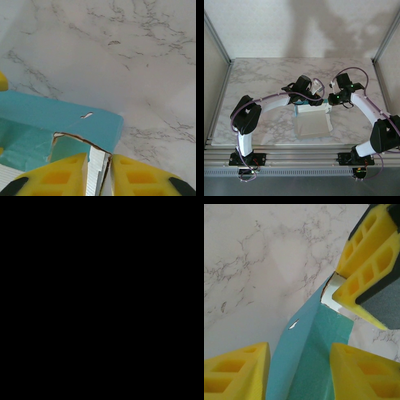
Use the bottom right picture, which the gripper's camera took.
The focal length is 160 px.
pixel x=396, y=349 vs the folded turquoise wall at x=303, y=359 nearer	The folded turquoise wall at x=303, y=359
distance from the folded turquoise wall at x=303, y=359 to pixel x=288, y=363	0.02 meters
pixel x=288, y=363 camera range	0.11 meters
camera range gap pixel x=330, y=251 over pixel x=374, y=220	0.21 meters
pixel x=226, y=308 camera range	0.20 meters
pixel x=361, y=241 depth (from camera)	0.10 meters
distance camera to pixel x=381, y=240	0.10 meters
